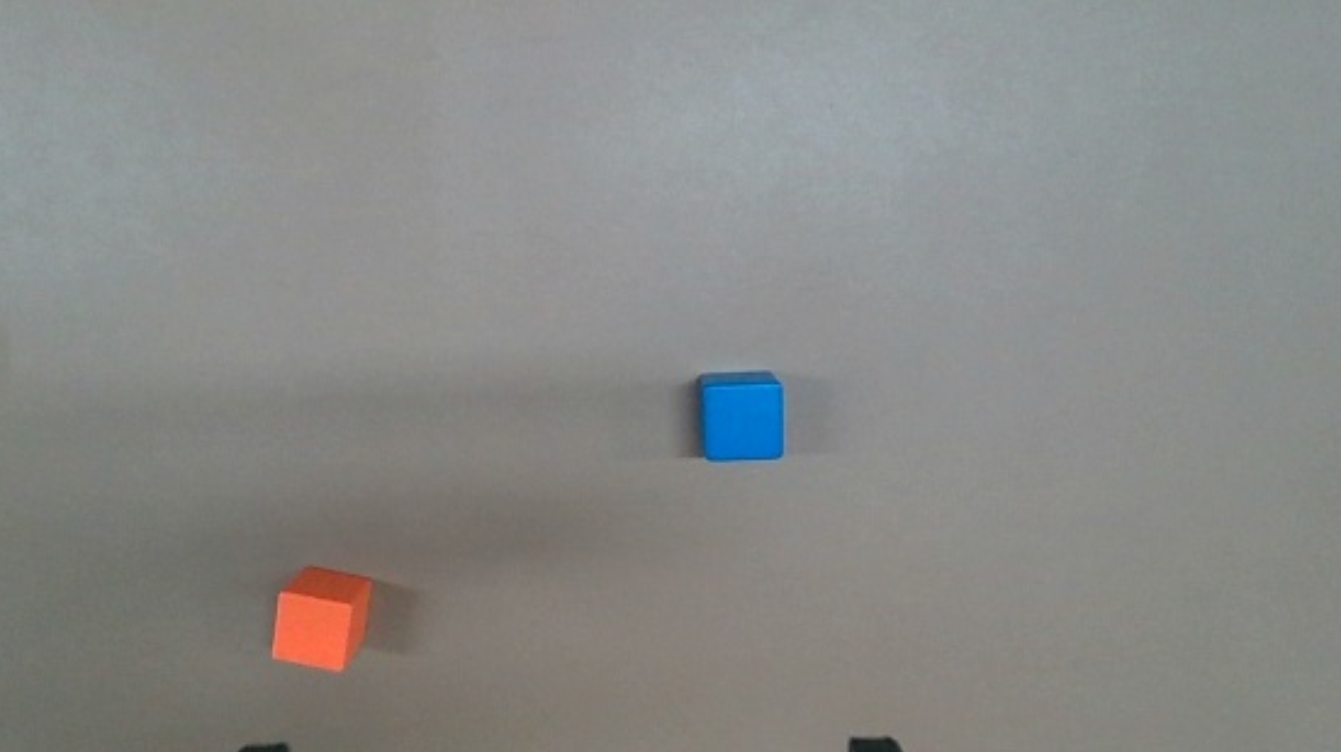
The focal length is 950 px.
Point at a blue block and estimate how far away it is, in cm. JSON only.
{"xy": [743, 402], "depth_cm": 59.1}
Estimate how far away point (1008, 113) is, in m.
0.60
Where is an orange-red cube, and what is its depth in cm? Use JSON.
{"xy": [322, 609], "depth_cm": 62.4}
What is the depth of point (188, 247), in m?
0.63
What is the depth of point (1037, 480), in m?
0.65
